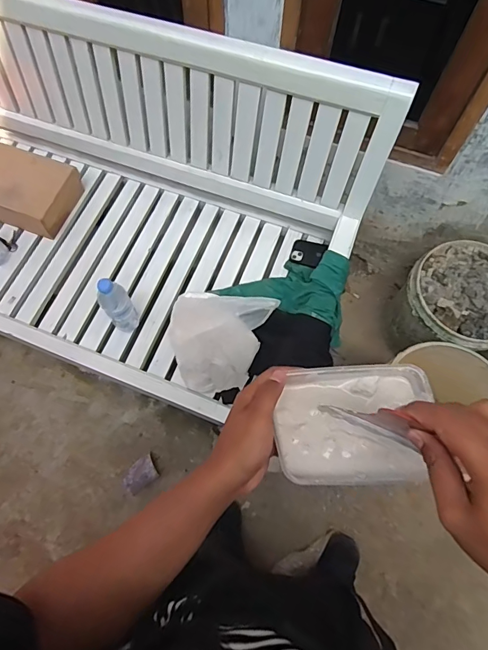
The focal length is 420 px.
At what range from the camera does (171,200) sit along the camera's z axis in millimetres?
1314

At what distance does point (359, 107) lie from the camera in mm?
877

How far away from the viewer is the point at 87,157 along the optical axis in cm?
135.8

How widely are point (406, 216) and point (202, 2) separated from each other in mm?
862

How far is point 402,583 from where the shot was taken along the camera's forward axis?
1329 millimetres

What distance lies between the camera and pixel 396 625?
1314mm

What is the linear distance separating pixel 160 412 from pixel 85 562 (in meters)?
1.09

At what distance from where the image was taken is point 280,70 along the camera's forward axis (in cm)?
88.3

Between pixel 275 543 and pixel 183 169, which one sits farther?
pixel 275 543

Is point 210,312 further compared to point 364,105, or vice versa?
point 210,312

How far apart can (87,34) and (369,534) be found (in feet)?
5.23

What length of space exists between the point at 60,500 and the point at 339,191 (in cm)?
125.7

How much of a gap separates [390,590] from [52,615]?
4.110 feet

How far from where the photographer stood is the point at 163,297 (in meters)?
1.17

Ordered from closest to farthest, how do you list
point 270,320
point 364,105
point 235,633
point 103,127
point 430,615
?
point 235,633 < point 364,105 < point 270,320 < point 103,127 < point 430,615

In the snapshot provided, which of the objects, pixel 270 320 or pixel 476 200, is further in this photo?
pixel 476 200

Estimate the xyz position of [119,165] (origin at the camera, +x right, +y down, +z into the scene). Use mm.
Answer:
(-404, -521, 1312)

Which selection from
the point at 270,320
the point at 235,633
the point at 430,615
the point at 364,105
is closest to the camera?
the point at 235,633

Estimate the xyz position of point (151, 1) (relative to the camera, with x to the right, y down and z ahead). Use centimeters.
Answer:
(-29.3, -102.6, 124.8)

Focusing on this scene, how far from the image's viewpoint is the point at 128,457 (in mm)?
1409

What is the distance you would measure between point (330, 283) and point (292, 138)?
1.203 ft

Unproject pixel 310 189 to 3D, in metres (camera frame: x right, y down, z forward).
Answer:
(0.174, -0.360, 1.090)

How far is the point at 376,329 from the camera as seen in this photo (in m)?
1.61
